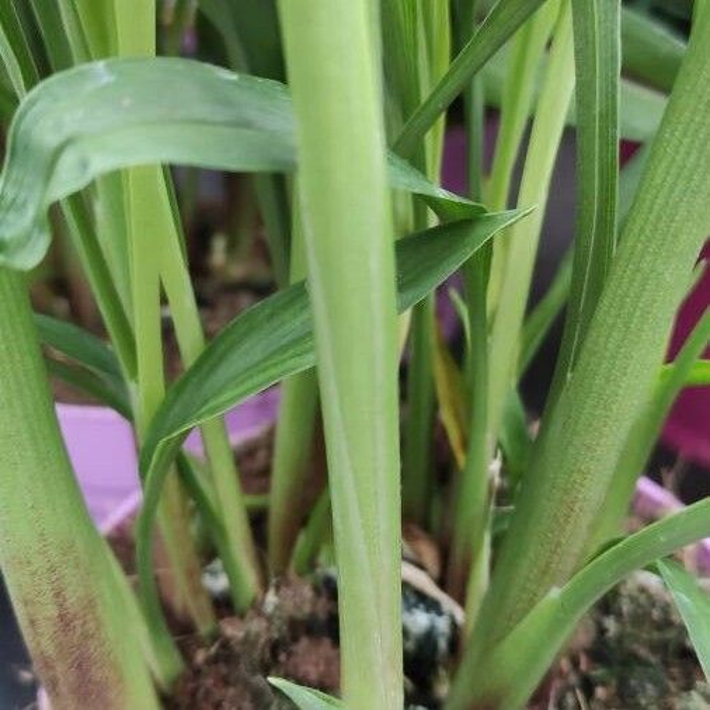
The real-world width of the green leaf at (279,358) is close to 0.019 m.
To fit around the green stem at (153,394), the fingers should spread 0.007 m.
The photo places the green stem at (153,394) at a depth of 0.433 m.
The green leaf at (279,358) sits 0.380 m from the camera.
